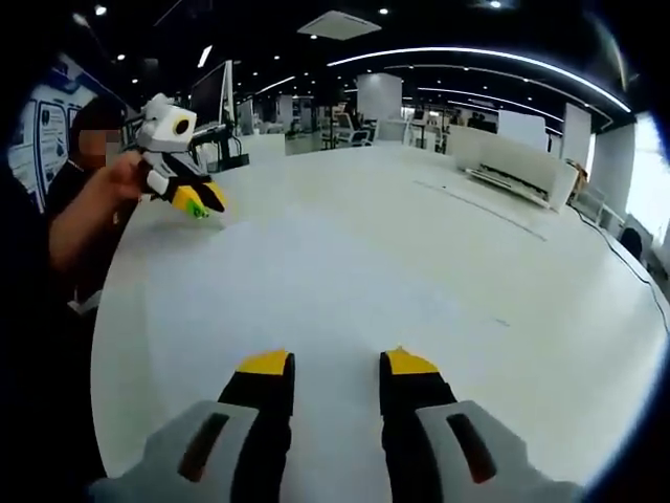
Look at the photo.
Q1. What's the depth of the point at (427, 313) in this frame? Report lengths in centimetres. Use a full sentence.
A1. The camera sees the point at (427, 313) at a depth of 15 cm.

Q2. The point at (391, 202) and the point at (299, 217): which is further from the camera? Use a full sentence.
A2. Between the point at (391, 202) and the point at (299, 217), the one lying at greater depth is the point at (391, 202).

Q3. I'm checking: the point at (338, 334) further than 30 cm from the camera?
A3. No.

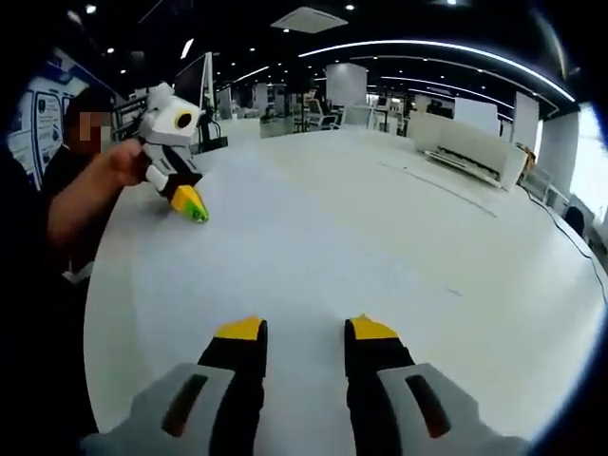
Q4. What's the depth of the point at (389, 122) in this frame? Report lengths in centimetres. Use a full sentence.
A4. The camera sees the point at (389, 122) at a depth of 337 cm.

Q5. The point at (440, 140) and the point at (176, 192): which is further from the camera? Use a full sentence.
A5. Between the point at (440, 140) and the point at (176, 192), the one lying at greater depth is the point at (440, 140).

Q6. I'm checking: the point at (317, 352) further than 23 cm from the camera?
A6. No.

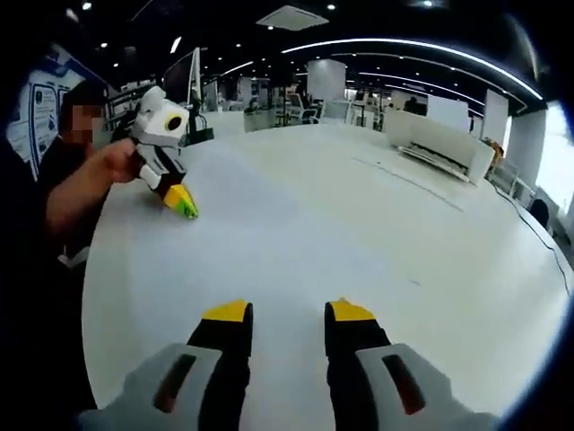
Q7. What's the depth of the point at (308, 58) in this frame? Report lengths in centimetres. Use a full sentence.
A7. The camera sees the point at (308, 58) at a depth of 434 cm.

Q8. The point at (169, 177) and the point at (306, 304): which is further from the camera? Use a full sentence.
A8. Between the point at (169, 177) and the point at (306, 304), the one lying at greater depth is the point at (169, 177).

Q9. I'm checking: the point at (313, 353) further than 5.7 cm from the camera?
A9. Yes.

